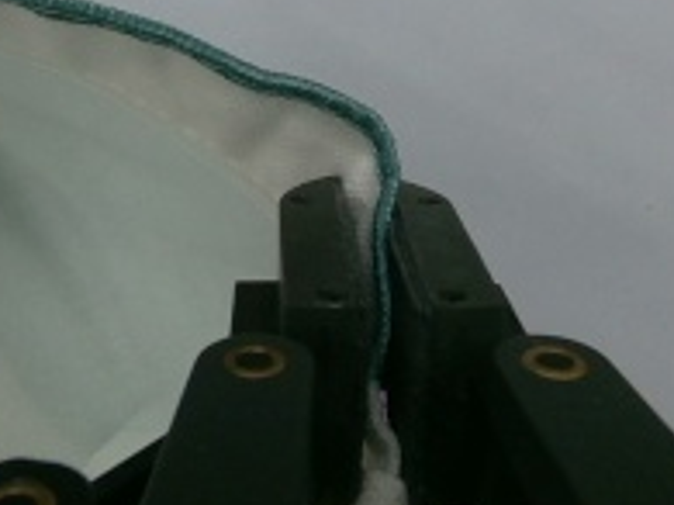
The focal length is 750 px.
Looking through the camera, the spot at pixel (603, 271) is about 192 millimeters away.
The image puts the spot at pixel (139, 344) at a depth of 182 millimeters.
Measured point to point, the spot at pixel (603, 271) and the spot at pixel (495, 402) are 133 millimeters apart.
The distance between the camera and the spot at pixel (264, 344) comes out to 74 millimeters.
